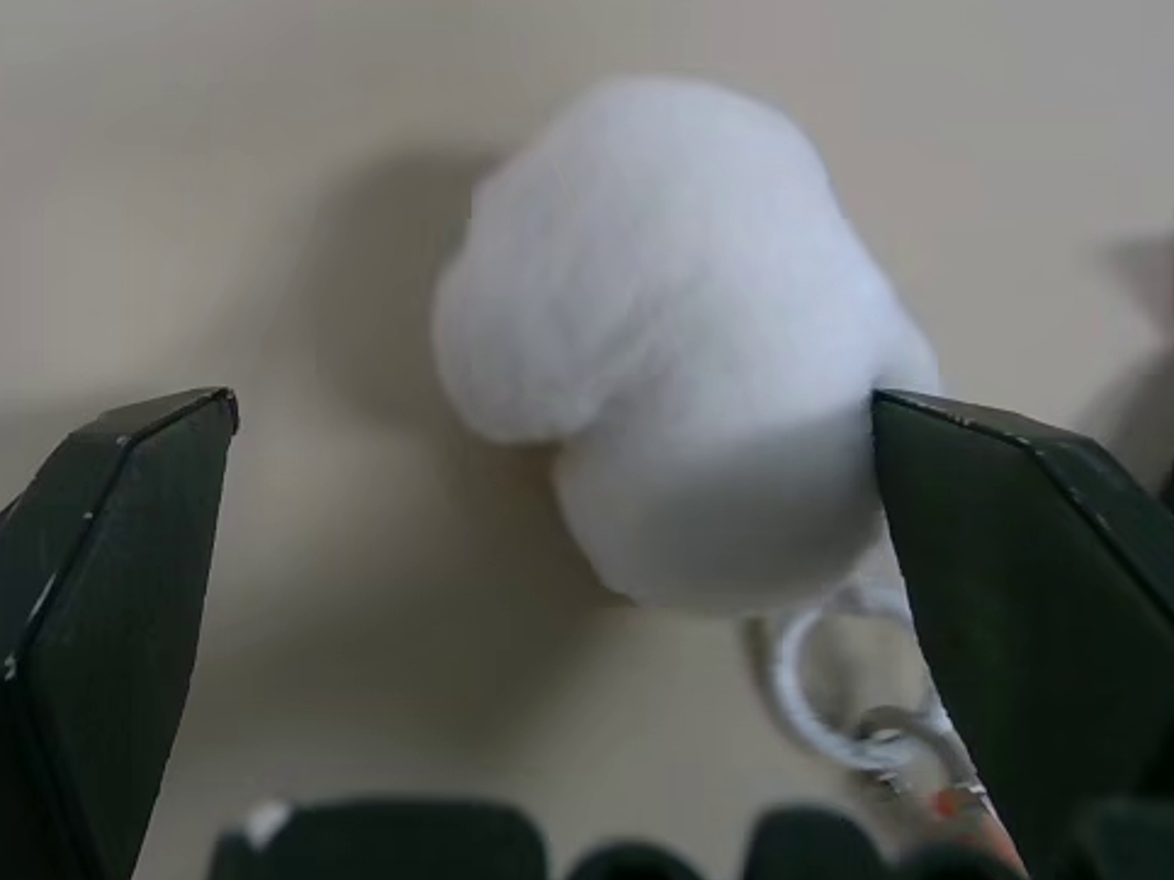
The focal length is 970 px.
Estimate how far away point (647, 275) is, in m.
0.093
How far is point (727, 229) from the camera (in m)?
0.094
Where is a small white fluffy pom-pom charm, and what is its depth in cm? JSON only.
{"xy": [662, 305], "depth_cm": 9.3}
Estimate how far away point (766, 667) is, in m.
0.117
